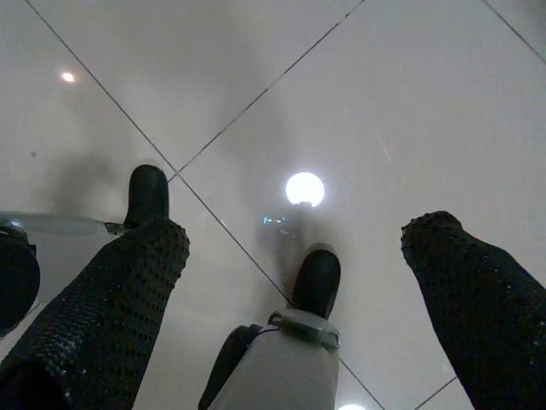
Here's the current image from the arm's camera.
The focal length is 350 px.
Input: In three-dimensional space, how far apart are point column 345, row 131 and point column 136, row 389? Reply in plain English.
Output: It comes to 53.2 cm.
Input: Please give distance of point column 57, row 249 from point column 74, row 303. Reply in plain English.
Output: The distance is about 32.7 cm.
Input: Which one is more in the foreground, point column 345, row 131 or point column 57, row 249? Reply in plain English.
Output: Point column 57, row 249 is nearer.
